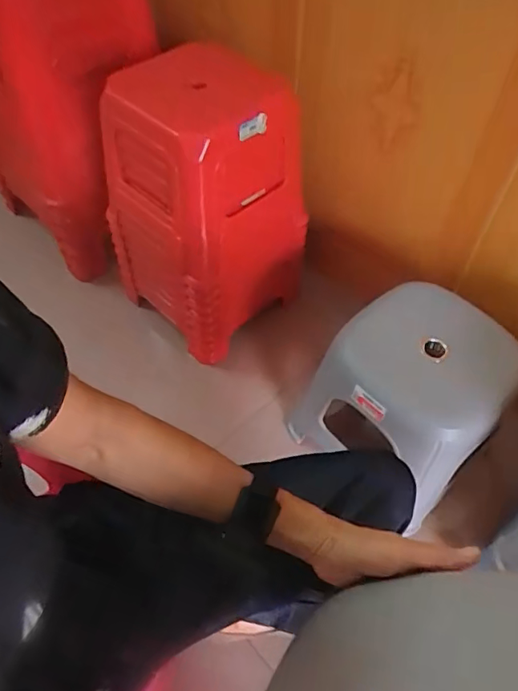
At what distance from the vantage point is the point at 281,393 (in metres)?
1.063

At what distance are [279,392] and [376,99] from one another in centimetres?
61.7

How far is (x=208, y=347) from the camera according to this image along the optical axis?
107.3 centimetres

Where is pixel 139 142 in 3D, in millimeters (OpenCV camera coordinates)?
(-190, -324, 818)

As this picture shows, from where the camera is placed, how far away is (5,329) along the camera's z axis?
297mm

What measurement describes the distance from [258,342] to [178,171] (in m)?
0.437

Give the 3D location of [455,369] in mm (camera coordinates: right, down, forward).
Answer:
(309, 37, 806)

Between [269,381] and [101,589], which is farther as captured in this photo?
[269,381]

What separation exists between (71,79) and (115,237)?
287 millimetres

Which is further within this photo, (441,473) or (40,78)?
(40,78)

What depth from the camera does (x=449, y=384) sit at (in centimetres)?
79.5

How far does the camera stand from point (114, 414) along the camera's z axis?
1.371ft

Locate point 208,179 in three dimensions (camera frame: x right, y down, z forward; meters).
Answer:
(-0.078, -0.253, 0.781)

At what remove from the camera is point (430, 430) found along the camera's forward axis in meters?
0.719

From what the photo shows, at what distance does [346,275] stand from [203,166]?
560mm

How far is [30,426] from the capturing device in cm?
32.8

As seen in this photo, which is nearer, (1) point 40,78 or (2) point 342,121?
(1) point 40,78

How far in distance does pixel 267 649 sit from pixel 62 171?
932 mm

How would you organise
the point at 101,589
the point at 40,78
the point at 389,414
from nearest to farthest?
the point at 101,589 < the point at 389,414 < the point at 40,78

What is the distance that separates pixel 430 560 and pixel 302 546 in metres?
0.102

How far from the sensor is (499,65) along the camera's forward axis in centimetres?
80.7

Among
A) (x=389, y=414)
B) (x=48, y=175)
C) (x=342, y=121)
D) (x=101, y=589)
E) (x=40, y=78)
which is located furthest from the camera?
(x=342, y=121)

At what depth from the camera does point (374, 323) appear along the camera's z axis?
2.820 feet
